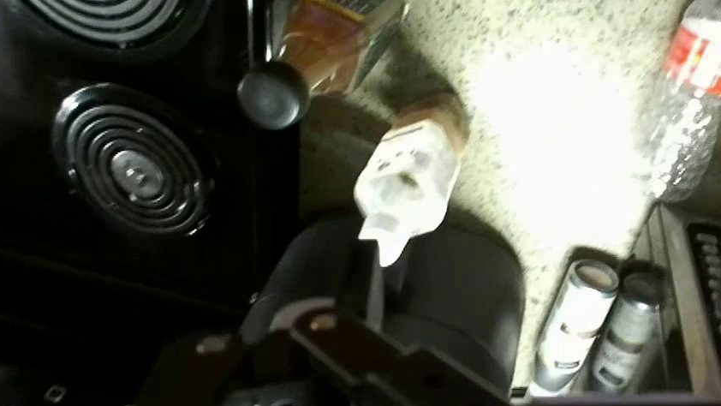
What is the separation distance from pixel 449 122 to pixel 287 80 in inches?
7.13

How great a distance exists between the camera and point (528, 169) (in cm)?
58.1

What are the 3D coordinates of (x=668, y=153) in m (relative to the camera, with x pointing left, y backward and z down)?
(-0.260, -0.505, -0.042)

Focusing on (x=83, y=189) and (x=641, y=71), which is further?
(x=83, y=189)

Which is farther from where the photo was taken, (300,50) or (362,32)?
(362,32)

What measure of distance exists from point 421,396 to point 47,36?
611mm

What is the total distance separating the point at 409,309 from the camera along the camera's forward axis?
512 millimetres

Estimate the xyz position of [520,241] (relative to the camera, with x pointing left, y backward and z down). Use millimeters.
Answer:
(-164, -629, 40)

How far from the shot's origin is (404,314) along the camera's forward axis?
507 mm

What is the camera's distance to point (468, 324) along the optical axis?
1.696ft

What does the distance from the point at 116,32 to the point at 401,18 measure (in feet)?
0.801

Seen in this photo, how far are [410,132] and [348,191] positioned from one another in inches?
7.44

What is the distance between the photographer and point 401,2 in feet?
1.734

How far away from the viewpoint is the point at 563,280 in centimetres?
61.9

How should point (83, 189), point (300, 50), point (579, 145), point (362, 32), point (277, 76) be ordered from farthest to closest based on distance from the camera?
point (83, 189), point (579, 145), point (362, 32), point (300, 50), point (277, 76)

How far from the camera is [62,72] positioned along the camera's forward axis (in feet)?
2.021

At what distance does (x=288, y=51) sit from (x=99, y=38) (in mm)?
256

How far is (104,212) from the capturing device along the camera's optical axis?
689 mm

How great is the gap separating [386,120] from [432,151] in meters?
0.151

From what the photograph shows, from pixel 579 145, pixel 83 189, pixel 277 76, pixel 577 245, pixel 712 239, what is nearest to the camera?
pixel 277 76

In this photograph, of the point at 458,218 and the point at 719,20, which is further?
the point at 458,218

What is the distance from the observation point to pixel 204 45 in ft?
1.816

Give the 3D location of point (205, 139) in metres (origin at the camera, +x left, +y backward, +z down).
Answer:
(0.142, -0.605, -0.059)
